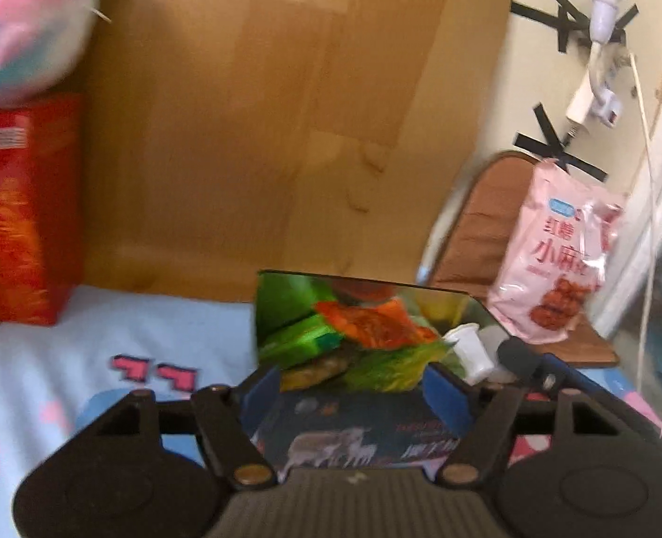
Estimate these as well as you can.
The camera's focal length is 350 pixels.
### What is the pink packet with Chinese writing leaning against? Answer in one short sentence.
It is leaning against a brown padded surface.

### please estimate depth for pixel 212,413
8.1 cm.

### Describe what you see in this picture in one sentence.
Beyond my black gripper, an open box of colorful wrapped packets sits on a light blue patterned cloth in front of a wooden panel, with a pink snack packet to the right and a red box to the left.

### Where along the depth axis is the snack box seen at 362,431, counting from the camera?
19.6 cm.

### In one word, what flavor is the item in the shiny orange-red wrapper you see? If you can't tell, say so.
Unknown

